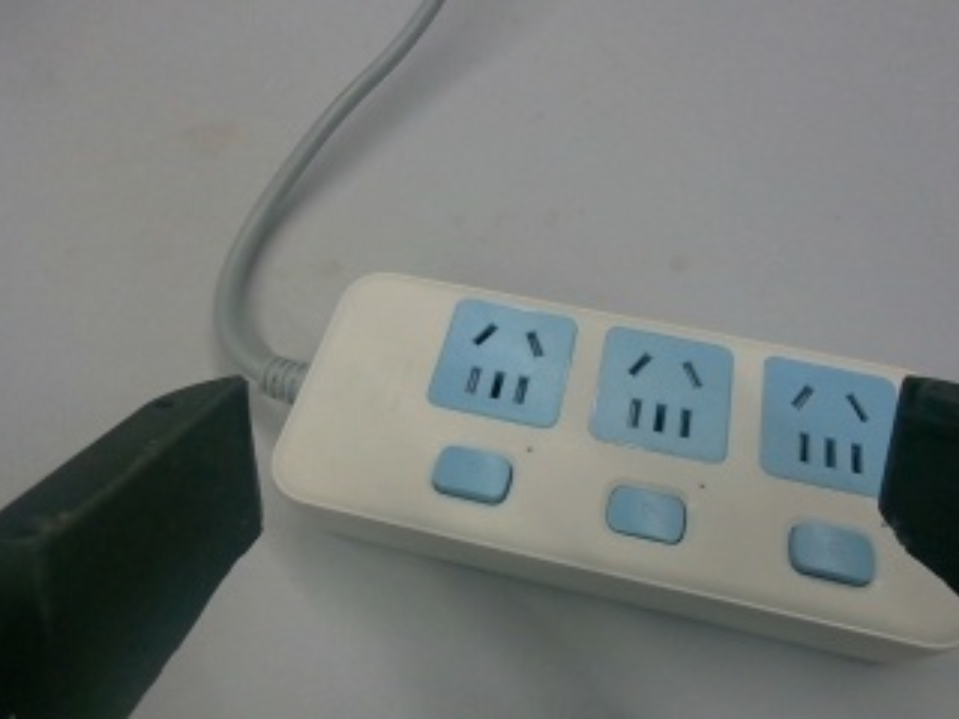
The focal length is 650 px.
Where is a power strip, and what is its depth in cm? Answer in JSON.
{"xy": [621, 456], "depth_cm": 16.0}
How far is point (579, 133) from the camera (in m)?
0.264
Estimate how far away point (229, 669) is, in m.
0.165
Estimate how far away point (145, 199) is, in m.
0.248
